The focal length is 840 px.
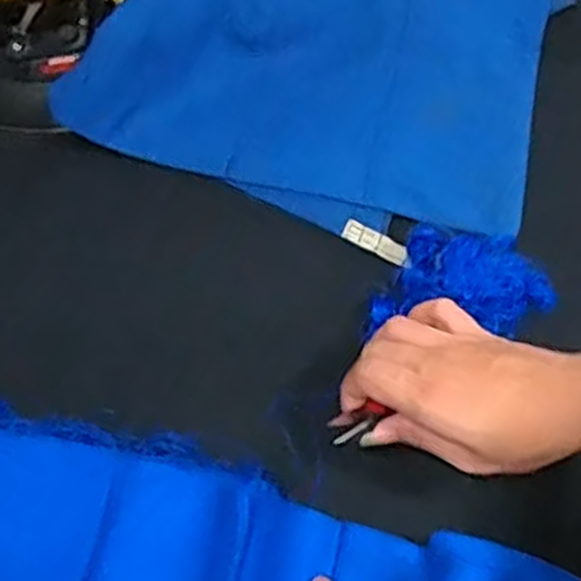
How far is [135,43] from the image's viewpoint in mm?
698

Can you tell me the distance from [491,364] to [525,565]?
0.460 feet

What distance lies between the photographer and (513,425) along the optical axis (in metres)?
0.45

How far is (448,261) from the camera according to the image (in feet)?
1.94

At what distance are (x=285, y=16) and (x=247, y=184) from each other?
5.86 inches

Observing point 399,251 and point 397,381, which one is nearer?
point 397,381

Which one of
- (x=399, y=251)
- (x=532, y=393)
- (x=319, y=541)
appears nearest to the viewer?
(x=532, y=393)

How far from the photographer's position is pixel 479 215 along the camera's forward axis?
0.64 metres

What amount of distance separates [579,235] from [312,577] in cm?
33.0

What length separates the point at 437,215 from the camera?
0.65m

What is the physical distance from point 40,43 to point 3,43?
0.03 meters

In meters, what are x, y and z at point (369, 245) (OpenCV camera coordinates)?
(0.062, -0.035, 0.651)

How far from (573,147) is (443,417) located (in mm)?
320

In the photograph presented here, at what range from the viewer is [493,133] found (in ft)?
2.19

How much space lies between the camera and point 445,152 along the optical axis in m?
0.67

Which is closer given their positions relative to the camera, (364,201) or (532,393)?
(532,393)

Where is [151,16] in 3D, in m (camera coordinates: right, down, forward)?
(-0.112, -0.224, 0.704)

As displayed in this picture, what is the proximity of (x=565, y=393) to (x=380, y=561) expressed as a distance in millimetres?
170

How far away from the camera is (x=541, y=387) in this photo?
0.45 metres

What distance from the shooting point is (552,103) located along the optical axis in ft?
2.23

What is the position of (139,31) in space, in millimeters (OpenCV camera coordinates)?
(-121, -211, 700)

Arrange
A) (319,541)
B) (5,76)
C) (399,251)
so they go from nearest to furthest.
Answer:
1. (319,541)
2. (399,251)
3. (5,76)
